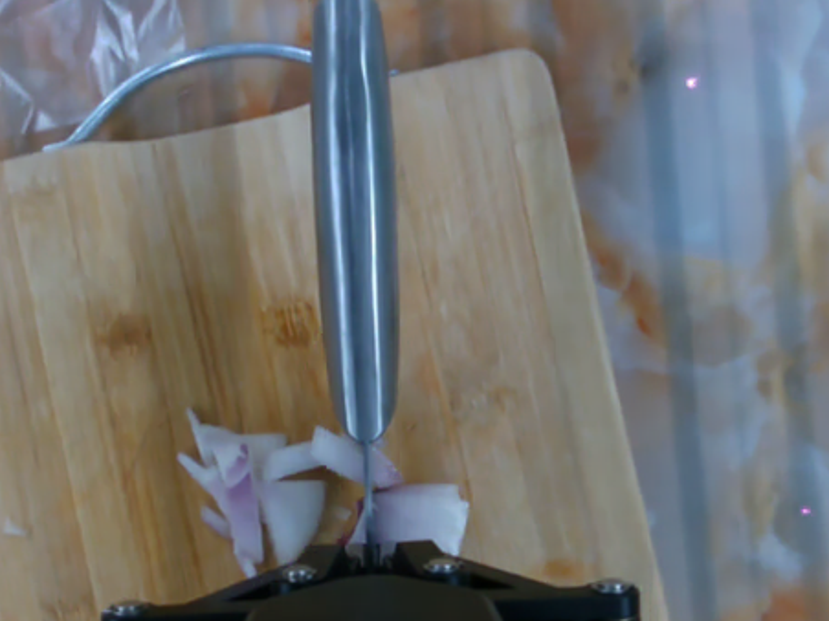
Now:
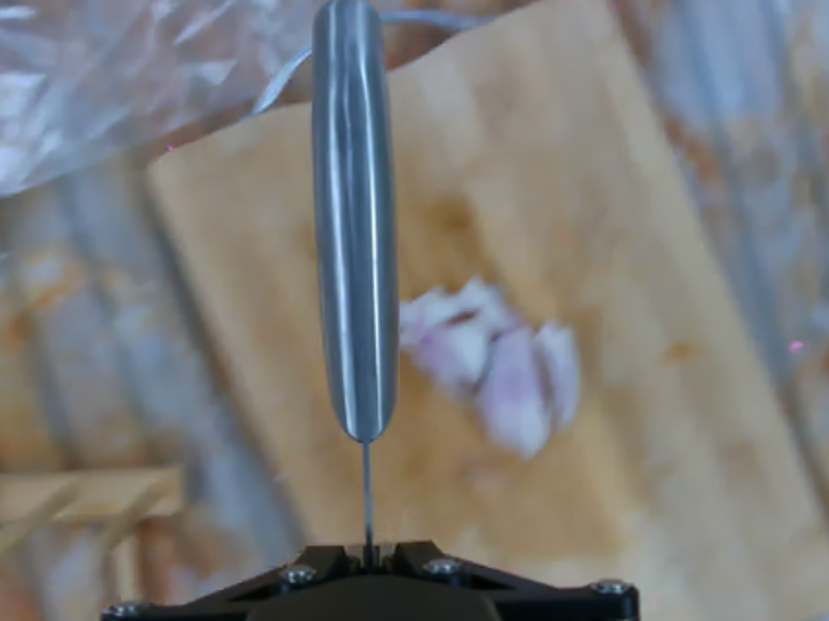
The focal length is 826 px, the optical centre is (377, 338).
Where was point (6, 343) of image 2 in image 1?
out of view
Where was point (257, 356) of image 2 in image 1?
[0, 463]
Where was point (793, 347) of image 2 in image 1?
[732, 583]
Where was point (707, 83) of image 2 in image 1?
[667, 209]
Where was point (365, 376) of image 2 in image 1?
moved
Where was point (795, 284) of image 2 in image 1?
[747, 498]
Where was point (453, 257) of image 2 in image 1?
[283, 381]
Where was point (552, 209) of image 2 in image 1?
[426, 340]
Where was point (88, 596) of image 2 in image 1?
out of view
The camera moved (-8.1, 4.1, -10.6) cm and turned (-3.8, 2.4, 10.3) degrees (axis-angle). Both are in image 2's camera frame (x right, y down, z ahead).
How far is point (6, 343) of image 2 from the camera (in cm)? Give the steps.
Match in image 1: out of view, so can't triangulate
Depth by eye ≈ 42.0 cm
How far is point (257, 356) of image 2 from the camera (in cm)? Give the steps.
Match in image 1: (0, 463)
Lens distortion: small
Corrected for the turn = (0, 463) rotated by (3.8, -2.4, -10.3) degrees = (-14, 478)
Shift in x = -14 - 257 = -271 px
Pixels from centre = -14 - 377 = -391 px
Depth = (focal length * move right - pixels from centre * move ahead) / shift = (826 * (-8.1) - (-391) * (-10.6)) / (-271) = (-6690.6 - 4144.6) / (-271) = -10835.2 / (-271) = 40.0 cm
